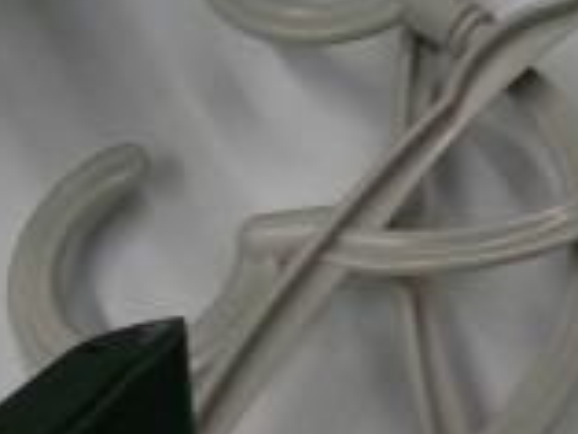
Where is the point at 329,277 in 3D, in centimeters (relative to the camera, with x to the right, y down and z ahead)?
(1.0, 1.4, 18.0)

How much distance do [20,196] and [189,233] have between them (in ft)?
0.161

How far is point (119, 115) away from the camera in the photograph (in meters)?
0.236

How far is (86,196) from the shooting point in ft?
0.706

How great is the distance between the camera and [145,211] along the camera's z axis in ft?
0.705

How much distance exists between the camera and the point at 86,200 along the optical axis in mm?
215

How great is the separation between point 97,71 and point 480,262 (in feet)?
0.436

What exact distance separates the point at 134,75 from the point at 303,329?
99 mm

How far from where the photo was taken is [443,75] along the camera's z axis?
0.201 meters

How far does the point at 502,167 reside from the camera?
0.646 feet

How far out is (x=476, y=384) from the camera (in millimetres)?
168

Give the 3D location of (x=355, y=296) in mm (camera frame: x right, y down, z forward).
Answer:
(16, 18, 187)

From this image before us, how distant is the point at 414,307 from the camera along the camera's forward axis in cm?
17.7

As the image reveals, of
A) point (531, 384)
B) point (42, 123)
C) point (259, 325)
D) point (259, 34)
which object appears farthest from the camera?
point (42, 123)

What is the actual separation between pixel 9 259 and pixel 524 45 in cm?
13.6

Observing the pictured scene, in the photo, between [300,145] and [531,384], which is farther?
[300,145]

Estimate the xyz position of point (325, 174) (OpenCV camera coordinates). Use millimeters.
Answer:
(10, -11, 208)

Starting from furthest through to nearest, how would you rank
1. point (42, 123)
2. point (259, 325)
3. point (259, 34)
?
point (42, 123) > point (259, 34) > point (259, 325)

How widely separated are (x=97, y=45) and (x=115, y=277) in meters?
0.080

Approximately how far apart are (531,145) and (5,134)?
143 mm

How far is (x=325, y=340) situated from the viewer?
7.19 inches

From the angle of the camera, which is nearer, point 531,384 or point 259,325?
point 531,384
